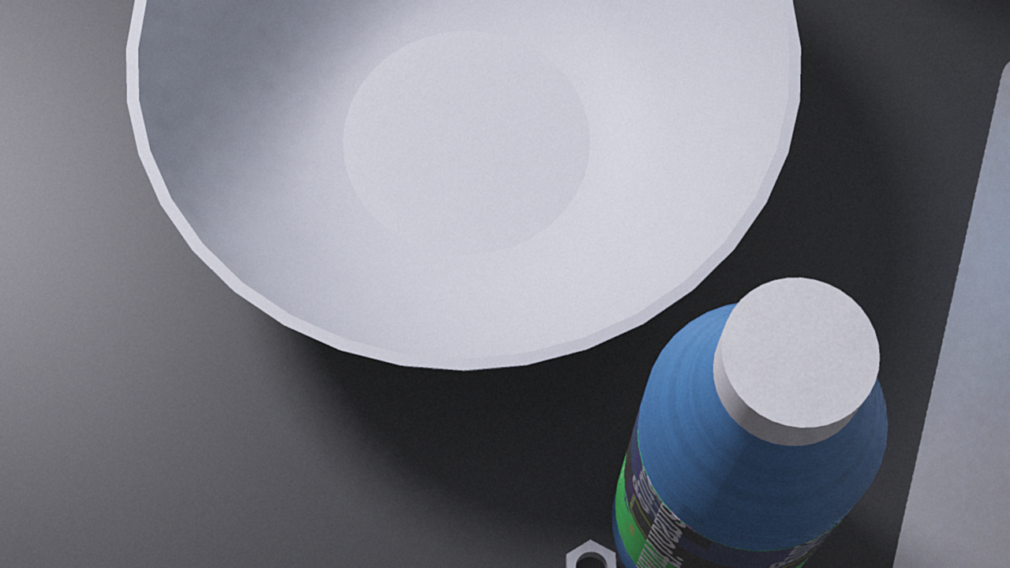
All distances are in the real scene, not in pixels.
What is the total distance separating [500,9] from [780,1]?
94mm

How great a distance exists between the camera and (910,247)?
486 mm

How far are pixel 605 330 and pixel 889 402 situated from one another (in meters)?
0.10

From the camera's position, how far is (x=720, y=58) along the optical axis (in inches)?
18.62

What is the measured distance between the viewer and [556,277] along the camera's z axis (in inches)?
18.58

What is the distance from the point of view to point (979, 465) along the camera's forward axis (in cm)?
46.3

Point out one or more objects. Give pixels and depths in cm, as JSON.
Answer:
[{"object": "bowl", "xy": [462, 160], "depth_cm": 49.0}]

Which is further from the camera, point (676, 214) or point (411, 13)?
point (411, 13)

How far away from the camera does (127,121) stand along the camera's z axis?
498 millimetres

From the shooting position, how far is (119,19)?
1.672 ft

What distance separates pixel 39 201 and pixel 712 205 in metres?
0.19

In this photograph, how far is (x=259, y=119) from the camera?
1.581 feet

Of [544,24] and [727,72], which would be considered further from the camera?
[544,24]

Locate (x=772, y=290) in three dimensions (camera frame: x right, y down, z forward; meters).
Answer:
(0.052, 0.001, 0.328)

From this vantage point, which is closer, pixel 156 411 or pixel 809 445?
pixel 809 445

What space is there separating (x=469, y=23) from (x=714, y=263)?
0.418 feet

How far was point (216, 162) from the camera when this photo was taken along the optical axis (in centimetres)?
46.3

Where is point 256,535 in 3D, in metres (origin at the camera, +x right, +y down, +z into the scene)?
(-0.066, 0.067, 0.455)
